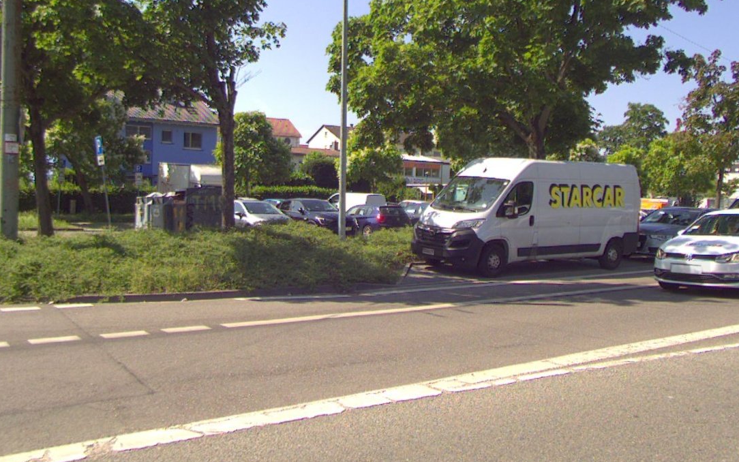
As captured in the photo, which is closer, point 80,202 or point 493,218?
point 493,218

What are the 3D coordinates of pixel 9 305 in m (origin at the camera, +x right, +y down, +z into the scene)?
(-4.57, 0.92, 8.22)

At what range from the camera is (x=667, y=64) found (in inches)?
808

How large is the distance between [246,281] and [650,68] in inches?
685

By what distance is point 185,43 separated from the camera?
12884 mm

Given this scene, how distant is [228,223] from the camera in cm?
1374

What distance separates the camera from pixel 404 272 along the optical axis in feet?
44.2

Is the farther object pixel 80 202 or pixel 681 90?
pixel 80 202

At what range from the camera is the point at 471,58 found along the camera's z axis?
21.4m

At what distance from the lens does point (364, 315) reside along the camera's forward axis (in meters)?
8.43

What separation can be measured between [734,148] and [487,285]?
19.2 meters

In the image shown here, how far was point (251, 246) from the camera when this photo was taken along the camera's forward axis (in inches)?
479

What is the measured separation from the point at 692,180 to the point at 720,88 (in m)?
53.5

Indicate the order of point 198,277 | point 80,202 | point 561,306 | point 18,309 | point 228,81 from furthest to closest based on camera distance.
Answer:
1. point 80,202
2. point 228,81
3. point 198,277
4. point 561,306
5. point 18,309

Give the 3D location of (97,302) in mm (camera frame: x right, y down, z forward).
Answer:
(-3673, 924, 8830)

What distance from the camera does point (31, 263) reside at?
980 cm

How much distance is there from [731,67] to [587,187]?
561 inches

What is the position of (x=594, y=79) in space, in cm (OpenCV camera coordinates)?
(758, -494, 2322)

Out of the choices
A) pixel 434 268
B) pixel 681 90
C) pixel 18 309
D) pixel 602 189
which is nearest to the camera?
pixel 18 309

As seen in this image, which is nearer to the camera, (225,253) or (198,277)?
(198,277)

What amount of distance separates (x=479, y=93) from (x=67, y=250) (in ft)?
41.8

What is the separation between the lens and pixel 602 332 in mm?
7577

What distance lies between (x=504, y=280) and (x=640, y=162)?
65.4 m
